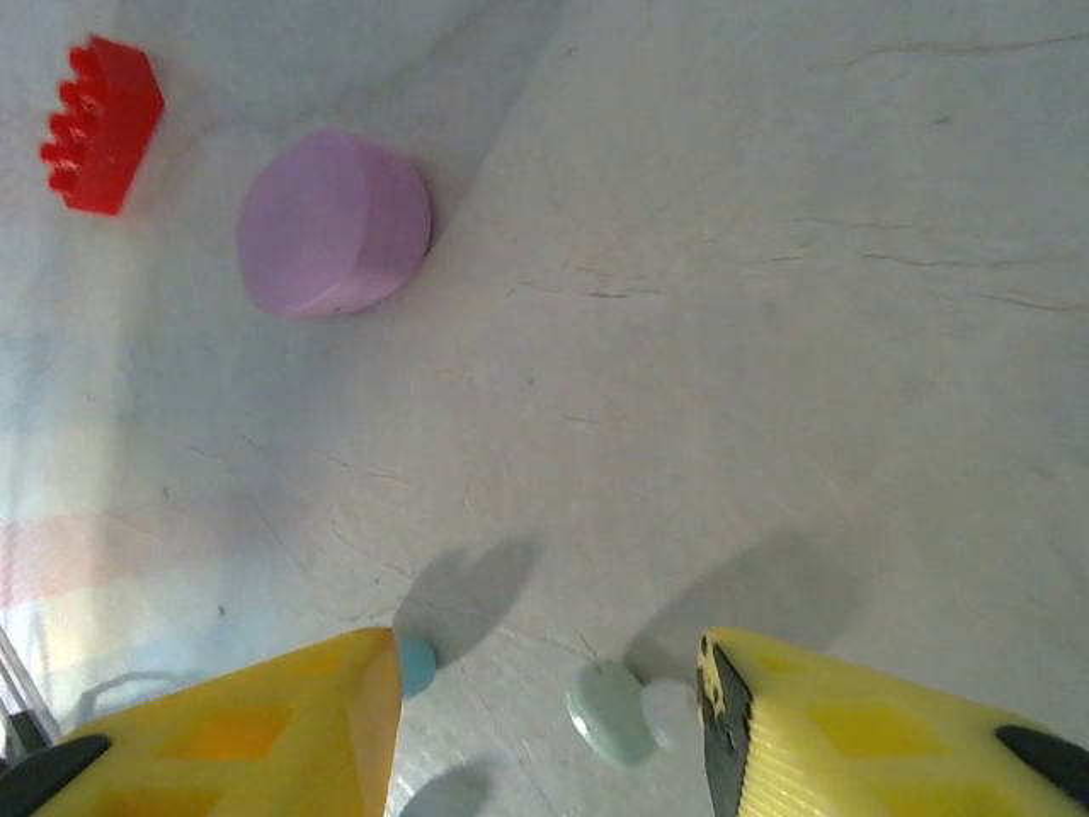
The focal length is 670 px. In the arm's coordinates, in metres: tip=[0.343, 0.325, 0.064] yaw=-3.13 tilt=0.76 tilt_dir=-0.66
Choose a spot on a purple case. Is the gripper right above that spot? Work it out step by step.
Purple case: pixel (332, 223)
Where the gripper would land: (697, 582)
Offset right in the picture ≈ -0.078 m
Offset up in the picture ≈ 0.078 m
Picture right, in the arm's axes = (cos(yaw), sin(yaw)) = (cos(-3.13), sin(-3.13)) = (-1.000, -0.012)
Picture up, in the arm's axes = (-sin(yaw), cos(yaw)) = (0.012, -1.000)
Move = offset right × picture right + offset up × picture up = -0.078 × (-1.000, -0.012) + 0.078 × (0.012, -1.000) = (0.079, -0.077) m
Target = tip + move = (0.343, 0.325) + (0.079, -0.077) = (0.422, 0.248) m
Length of the move = √(0.079² + (-0.077)²) = 0.110 m
Lined up (within 0.02 m)? 0.110 ≥ 0.02, so no
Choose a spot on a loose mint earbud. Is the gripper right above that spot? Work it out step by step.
Loose mint earbud: pixel (608, 712)
Where the gripper would land: (697, 582)
Offset right in the picture ≈ -0.014 m
Offset up in the picture ≈ -0.026 m
Picture right, in the arm's axes = (cos(yaw), sin(yaw)) = (cos(-3.13), sin(-3.13)) = (-1.000, -0.012)
Picture up, in the arm's axes = (-sin(yaw), cos(yaw)) = (0.012, -1.000)
Move = offset right × picture right + offset up × picture up = -0.014 × (-1.000, -0.012) + (-0.026) × (0.012, -1.000) = (0.014, 0.026) m
Target = tip + move = (0.343, 0.325) + (0.014, 0.026) = (0.357, 0.351) m
Length of the move = √(0.014² + 0.026²) = 0.030 m
Lined up (within 0.02 m)? 0.030 ≥ 0.02, so no
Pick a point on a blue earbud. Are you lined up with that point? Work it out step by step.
Blue earbud: pixel (417, 661)
Where the gripper would land: (697, 582)
Offset right in the picture ≈ -0.075 m
Offset up in the picture ≈ -0.032 m
Picture right, in the arm's axes = (cos(yaw), sin(yaw)) = (cos(-3.13), sin(-3.13)) = (-1.000, -0.012)
Picture up, in the arm's axes = (-sin(yaw), cos(yaw)) = (0.012, -1.000)
Move = offset right × picture right + offset up × picture up = -0.075 × (-1.000, -0.012) + (-0.032) × (0.012, -1.000) = (0.075, 0.033) m
Target = tip + move = (0.343, 0.325) + (0.075, 0.033) = (0.418, 0.358) m
Length of the move = √(0.075² + 0.033²) = 0.082 m
Lined up (within 0.02 m)? 0.082 ≥ 0.02, so no
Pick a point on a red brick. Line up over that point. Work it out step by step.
Red brick: pixel (102, 125)
Where the gripper would land: (697, 582)
Offset right in the picture ≈ -0.230 m
Offset up in the picture ≈ 0.144 m
Picture right, in the arm's axes = (cos(yaw), sin(yaw)) = (cos(-3.13), sin(-3.13)) = (-1.000, -0.012)
Picture up, in the arm's axes = (-sin(yaw), cos(yaw)) = (0.012, -1.000)
Move = offset right × picture right + offset up × picture up = -0.230 × (-1.000, -0.012) + 0.144 × (0.012, -1.000) = (0.232, -0.141) m
Target = tip + move = (0.343, 0.325) + (0.232, -0.141) = (0.575, 0.184) m
Length of the move = √(0.232² + (-0.141)²) = 0.271 m
Lined up before the move (within 0.02 m)? 0.271 ≥ 0.02, so no
